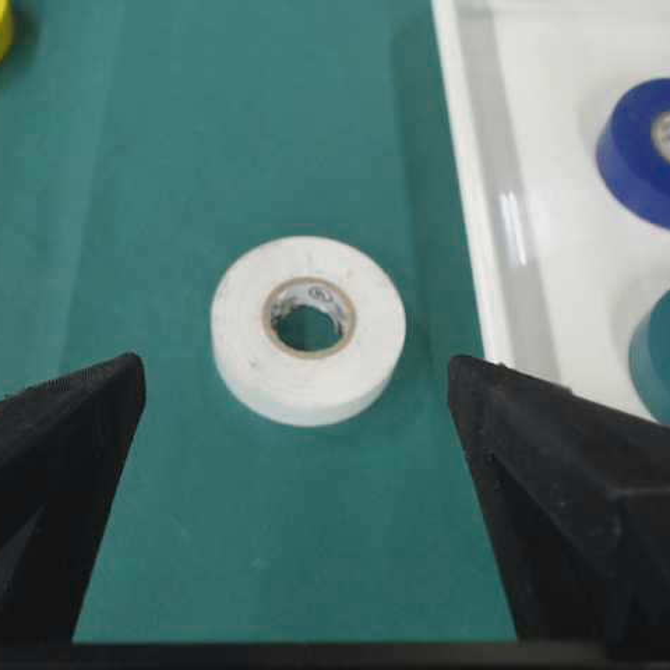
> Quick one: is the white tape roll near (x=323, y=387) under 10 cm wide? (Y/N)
Y.
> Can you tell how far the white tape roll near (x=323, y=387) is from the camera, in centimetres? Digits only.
33.3
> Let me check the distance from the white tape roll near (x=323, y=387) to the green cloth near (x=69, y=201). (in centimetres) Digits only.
13.8
